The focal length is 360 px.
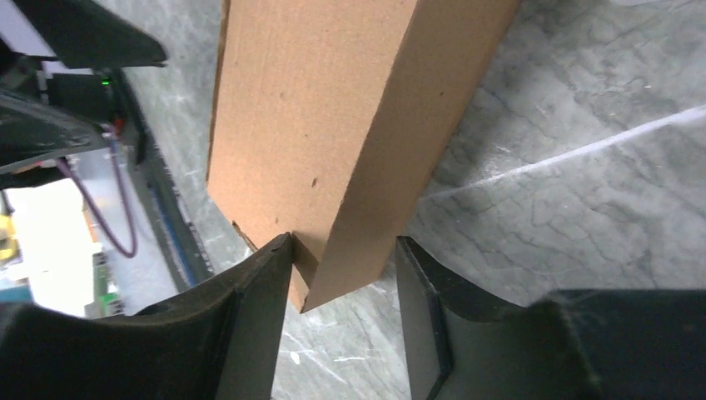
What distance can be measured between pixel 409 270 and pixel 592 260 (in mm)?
61

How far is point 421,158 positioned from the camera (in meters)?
0.14

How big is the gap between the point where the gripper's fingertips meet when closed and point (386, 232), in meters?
0.02

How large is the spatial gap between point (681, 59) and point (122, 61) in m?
0.29

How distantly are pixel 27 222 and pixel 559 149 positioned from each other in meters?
3.34

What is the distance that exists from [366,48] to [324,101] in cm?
2.4

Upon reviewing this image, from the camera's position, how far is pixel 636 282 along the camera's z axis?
0.355 feet

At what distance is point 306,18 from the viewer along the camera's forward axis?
118 mm

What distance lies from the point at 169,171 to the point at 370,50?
0.36m

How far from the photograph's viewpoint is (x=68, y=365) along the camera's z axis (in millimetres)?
39

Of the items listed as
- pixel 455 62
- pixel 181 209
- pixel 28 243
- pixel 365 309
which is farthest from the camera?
pixel 28 243

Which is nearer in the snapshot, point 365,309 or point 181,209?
point 365,309

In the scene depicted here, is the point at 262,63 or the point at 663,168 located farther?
the point at 262,63

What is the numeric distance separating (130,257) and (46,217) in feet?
8.68

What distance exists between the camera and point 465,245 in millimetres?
148

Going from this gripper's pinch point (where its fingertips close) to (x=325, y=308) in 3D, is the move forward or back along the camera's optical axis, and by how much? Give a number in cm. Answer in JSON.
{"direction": "forward", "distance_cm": 7.8}

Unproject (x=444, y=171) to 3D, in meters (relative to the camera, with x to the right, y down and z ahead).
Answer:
(0.035, -0.011, 0.149)

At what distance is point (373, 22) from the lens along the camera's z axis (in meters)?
0.10

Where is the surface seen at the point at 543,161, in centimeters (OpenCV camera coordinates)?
(6.2, -1.2, 12.1)

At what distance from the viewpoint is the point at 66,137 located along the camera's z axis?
178 millimetres

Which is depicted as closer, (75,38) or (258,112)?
(258,112)

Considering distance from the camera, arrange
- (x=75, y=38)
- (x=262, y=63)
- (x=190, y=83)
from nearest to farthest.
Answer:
(x=262, y=63) < (x=75, y=38) < (x=190, y=83)

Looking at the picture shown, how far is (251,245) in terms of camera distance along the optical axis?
0.17 meters

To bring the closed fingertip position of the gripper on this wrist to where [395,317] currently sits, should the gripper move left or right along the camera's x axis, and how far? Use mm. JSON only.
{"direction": "right", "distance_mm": 24}

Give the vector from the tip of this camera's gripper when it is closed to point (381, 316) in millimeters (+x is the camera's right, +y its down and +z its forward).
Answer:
(17, 44, 42)

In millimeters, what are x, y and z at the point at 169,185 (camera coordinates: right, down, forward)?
(-212, -14, 400)

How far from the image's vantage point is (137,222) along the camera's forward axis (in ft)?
1.72
